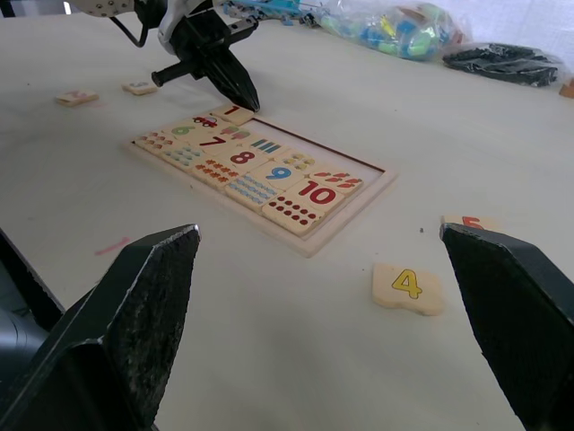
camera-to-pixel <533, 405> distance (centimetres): 7
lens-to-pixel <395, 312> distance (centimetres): 20
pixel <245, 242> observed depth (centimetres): 23
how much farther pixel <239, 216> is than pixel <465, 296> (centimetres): 16
